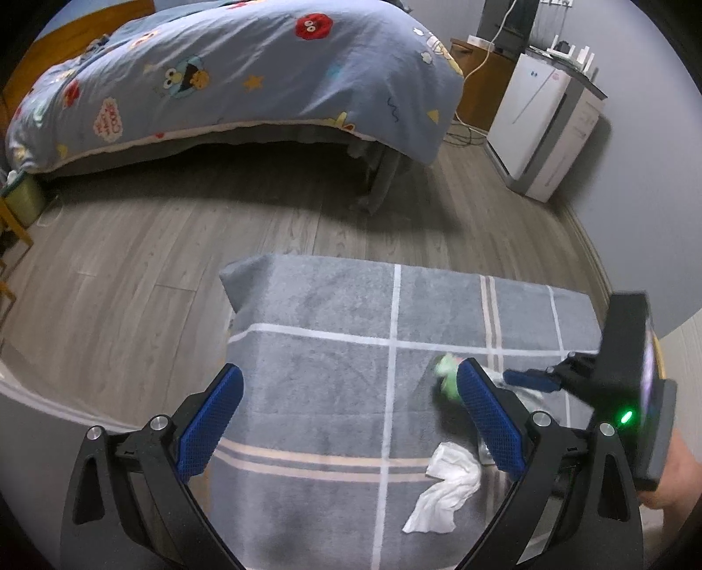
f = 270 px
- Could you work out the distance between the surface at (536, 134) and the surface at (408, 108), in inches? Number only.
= 24.5
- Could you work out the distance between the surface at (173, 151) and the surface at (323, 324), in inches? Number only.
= 29.6
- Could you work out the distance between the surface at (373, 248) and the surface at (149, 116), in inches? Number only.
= 28.5
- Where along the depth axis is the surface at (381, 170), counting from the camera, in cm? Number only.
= 62.4
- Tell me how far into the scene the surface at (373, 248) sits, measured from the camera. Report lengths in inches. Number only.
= 24.6
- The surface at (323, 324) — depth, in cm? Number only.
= 26.2
